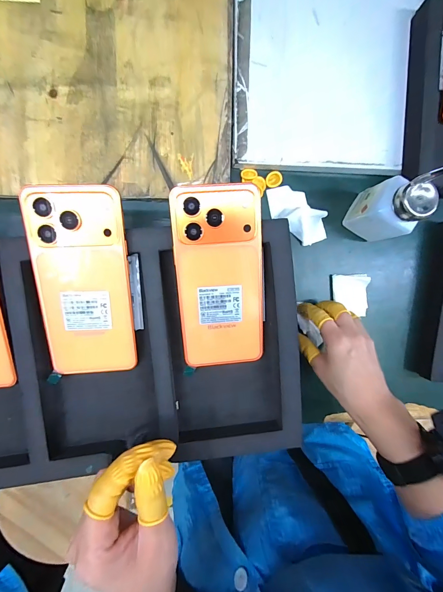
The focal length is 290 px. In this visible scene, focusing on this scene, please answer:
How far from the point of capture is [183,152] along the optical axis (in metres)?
0.364

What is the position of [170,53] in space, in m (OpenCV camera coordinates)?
(-0.064, -0.303, 0.358)

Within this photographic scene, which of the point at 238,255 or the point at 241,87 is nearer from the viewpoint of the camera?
the point at 238,255

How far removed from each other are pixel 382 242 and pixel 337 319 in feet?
0.515

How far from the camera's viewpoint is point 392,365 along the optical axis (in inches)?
17.70

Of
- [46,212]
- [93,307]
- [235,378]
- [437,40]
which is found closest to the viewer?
[46,212]

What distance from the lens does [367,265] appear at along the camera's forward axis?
1.384 ft

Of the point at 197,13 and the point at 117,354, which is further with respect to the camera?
the point at 197,13

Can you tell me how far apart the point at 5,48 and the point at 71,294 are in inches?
13.25

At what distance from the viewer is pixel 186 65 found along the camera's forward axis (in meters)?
0.360

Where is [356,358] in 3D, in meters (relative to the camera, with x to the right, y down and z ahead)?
(0.153, 0.070, 0.324)

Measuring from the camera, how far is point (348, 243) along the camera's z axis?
1.363 feet

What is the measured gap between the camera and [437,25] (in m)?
0.343

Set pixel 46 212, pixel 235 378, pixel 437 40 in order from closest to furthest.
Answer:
pixel 46 212, pixel 235 378, pixel 437 40

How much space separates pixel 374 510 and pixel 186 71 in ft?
2.151

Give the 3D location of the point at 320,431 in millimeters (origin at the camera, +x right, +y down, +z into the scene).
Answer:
(202, 275, 581)

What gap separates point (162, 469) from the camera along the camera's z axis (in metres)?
0.230

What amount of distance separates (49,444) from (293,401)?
23.0 cm

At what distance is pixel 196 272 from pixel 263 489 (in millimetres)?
376

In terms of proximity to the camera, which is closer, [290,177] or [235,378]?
[235,378]

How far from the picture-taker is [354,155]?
0.379m

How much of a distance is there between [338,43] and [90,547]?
0.566 metres

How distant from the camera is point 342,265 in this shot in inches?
16.43
